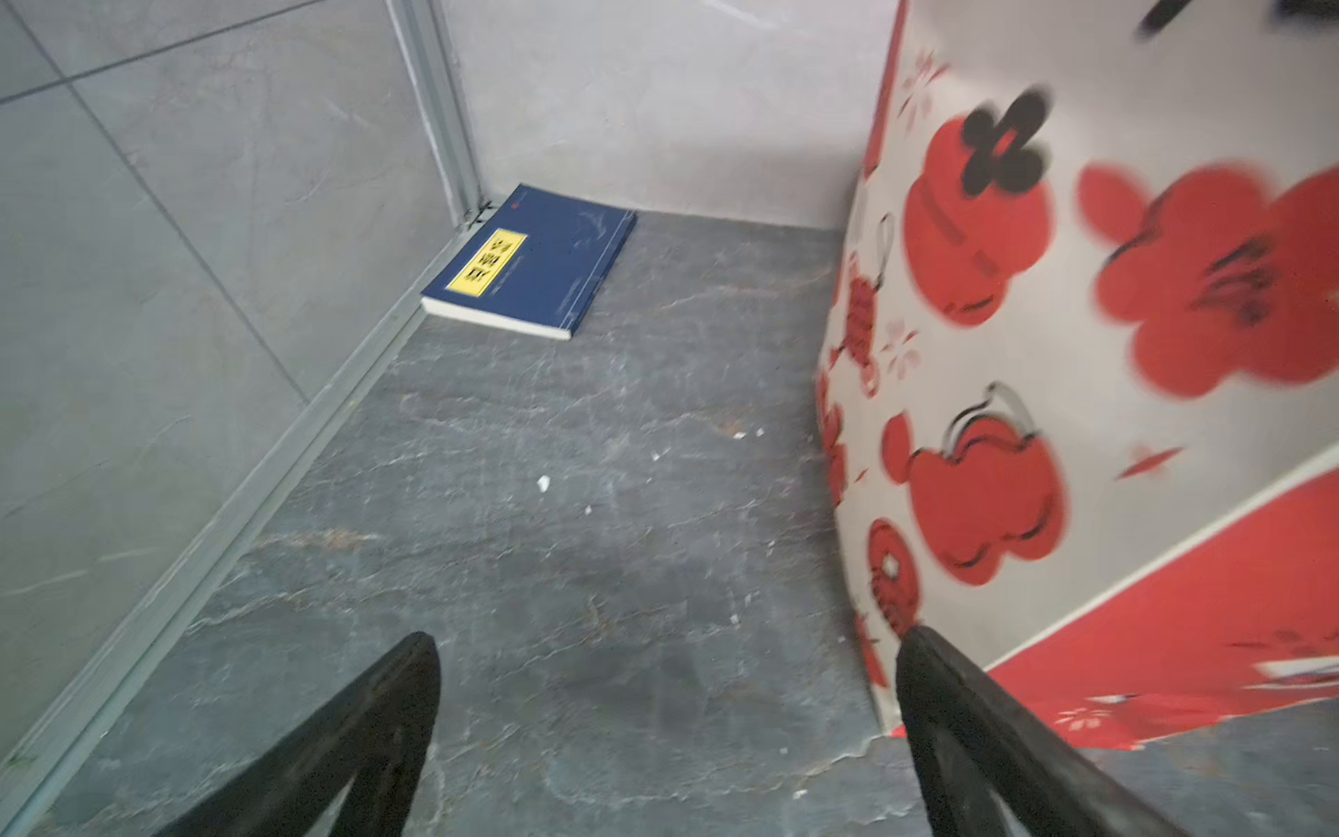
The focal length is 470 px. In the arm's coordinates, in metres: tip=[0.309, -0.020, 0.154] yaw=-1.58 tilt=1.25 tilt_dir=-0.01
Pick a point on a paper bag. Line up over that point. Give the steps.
Paper bag: pixel (1086, 326)
Spot straight below the gripper: (665, 785)
Gap right in the picture ≈ 0.094 m
Gap up in the picture ≈ 0.052 m
Picture right, in the arm's axes = (cos(yaw), sin(yaw)) = (cos(-1.58), sin(-1.58)) = (-0.009, -1.000)
Picture up, in the arm's axes = (-sin(yaw), cos(yaw)) = (1.000, -0.009)
Move = gap right × picture right + gap up × picture up = 0.094 × (-0.009, -1.000) + 0.052 × (1.000, -0.009) = (0.051, -0.094) m
Target = tip + move = (0.309, -0.020) + (0.051, -0.094) = (0.360, -0.114) m
Distance to move = √(0.051² + (-0.094)²) = 0.107 m
Lined up to begin with (within 0.02 m)? 0.107 ≥ 0.02, so no
